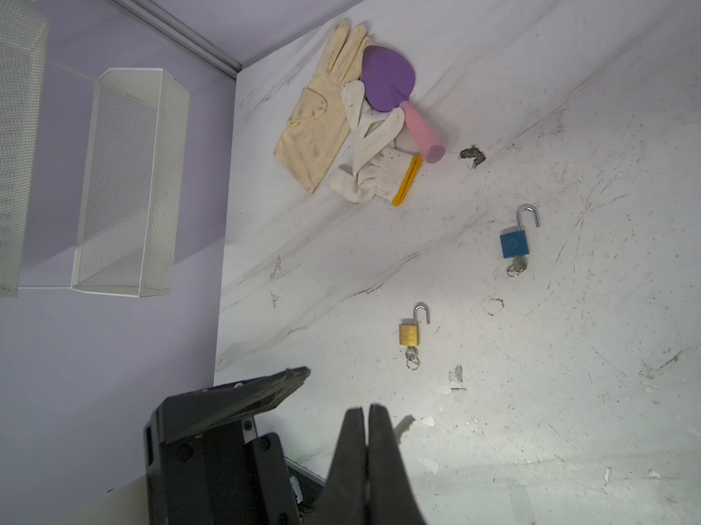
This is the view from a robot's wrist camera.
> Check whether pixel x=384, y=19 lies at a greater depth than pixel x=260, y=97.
No.
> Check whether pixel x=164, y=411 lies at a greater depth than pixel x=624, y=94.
No.
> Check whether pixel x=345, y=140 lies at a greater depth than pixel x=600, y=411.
Yes.
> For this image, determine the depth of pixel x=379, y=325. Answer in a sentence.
It's about 41.3 cm away.
